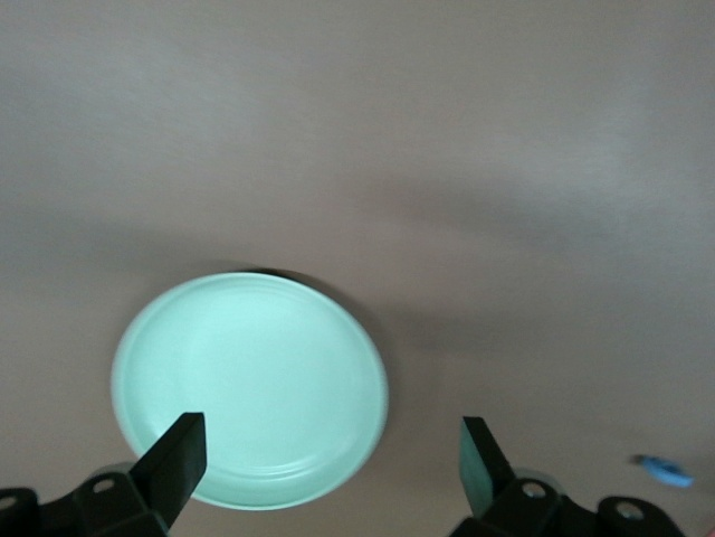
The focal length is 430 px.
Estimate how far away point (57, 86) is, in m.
0.28
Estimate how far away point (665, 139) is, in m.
0.31
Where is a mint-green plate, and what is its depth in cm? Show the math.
Position in the image: (254, 351)
Opposite edges: (145, 308), (357, 469)
Size in the image = sqrt((357 - 145)^2 + (469 - 308)^2) = 266 px
Real size: about 20.0 cm
Distance = focal length * real size / size in the image = 430 * 20.0 / 266 = 32.3 cm
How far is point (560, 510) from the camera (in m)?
0.10
